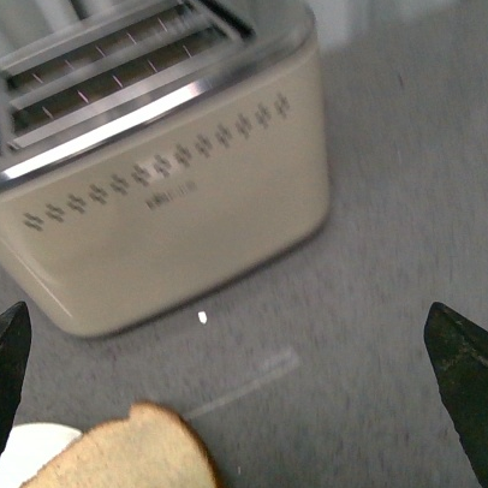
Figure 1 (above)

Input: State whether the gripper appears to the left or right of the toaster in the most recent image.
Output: right
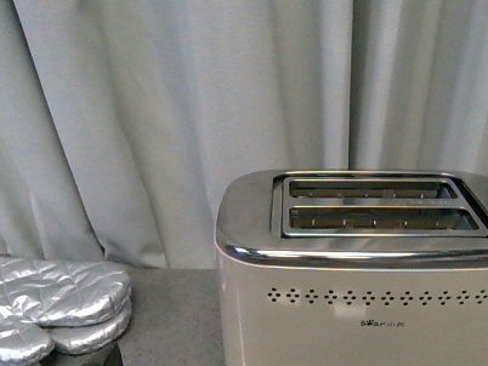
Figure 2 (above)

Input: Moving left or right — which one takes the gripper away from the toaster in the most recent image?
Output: left
